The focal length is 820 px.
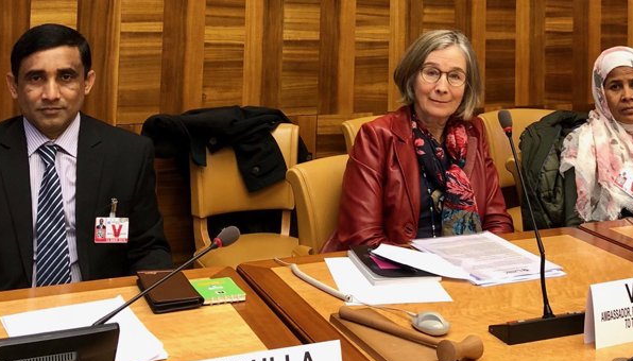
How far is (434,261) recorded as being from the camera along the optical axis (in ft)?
7.30

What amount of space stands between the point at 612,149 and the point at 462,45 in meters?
0.92

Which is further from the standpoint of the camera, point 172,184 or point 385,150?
point 172,184

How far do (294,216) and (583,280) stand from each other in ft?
6.60

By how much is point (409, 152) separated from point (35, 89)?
50.0 inches

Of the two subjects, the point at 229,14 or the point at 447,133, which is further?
the point at 229,14

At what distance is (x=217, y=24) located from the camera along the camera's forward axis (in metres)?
3.86

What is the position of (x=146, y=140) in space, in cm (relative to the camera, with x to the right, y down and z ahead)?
(-57, -13, 277)

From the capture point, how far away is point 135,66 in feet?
12.3

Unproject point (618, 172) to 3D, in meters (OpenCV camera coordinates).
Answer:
(1.25, -0.03, 3.39)

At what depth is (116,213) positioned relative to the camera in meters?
2.65

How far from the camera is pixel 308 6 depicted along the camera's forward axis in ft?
13.3

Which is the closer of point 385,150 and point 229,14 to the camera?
point 385,150

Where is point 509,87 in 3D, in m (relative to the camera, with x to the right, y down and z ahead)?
(1.09, -0.53, 4.64)

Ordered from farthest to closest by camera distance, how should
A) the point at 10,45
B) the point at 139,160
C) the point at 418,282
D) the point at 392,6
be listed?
the point at 392,6 > the point at 10,45 > the point at 139,160 > the point at 418,282

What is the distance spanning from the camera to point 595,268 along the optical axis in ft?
7.38

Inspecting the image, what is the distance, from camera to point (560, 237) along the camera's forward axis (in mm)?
2579

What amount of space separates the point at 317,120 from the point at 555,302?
234 centimetres

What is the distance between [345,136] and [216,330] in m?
2.11

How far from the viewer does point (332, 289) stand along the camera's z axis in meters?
2.02

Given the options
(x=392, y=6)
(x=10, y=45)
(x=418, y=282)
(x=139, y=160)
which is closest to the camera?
(x=418, y=282)

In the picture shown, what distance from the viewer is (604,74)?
3540 mm

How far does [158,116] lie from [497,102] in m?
1.99
